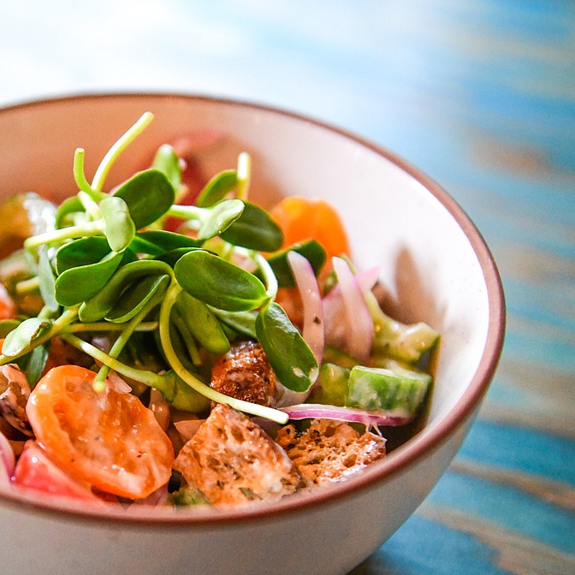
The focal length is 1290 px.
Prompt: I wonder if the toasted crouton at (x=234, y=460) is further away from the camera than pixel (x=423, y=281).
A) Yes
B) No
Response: B

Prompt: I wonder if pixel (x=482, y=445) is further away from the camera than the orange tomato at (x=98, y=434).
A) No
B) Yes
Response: B

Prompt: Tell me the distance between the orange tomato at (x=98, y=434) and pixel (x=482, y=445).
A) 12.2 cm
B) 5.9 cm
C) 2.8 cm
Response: A

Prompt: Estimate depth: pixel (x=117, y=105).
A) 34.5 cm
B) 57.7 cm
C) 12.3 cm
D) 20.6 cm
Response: A

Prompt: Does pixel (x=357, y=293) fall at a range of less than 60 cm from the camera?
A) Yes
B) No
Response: A

